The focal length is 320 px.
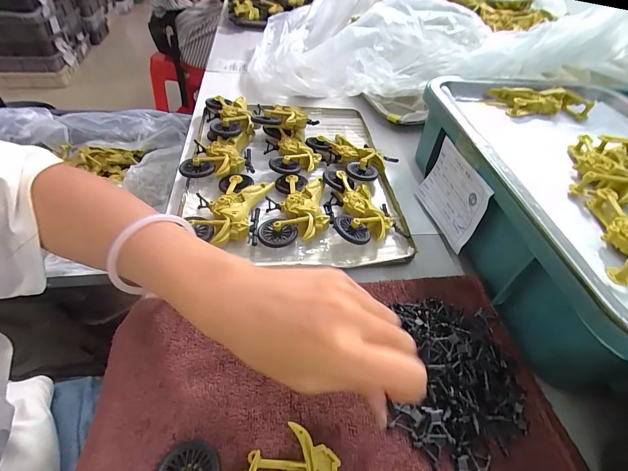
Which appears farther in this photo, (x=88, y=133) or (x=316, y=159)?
(x=88, y=133)

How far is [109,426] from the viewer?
207 mm

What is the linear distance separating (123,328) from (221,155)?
21.0 cm

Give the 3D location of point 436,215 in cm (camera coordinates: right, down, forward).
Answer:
(13.7, -2.3, 35.7)

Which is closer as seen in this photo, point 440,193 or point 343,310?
point 343,310

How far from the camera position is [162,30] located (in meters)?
1.28

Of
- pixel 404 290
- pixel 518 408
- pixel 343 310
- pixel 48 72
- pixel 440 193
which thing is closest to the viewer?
pixel 343 310

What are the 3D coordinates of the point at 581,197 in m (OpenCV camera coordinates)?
(0.226, -0.032, 0.269)

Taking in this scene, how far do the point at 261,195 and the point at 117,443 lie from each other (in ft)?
0.79

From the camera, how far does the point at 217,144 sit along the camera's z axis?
0.39m

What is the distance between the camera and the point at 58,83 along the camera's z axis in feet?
6.57

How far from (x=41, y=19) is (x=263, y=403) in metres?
2.76

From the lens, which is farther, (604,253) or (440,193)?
(440,193)

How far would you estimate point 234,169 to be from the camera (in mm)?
374

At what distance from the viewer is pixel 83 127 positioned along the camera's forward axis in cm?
65.3

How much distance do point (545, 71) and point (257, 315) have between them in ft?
1.60

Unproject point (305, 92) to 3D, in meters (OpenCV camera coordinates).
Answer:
(-0.014, -0.228, 0.506)

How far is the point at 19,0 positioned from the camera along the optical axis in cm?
171.4

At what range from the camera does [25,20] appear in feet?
6.16

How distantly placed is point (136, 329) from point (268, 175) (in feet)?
0.71

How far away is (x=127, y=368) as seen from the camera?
22.9 centimetres

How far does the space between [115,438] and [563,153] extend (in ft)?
1.49

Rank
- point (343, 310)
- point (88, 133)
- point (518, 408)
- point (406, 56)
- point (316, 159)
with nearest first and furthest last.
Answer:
point (343, 310) < point (518, 408) < point (316, 159) < point (406, 56) < point (88, 133)
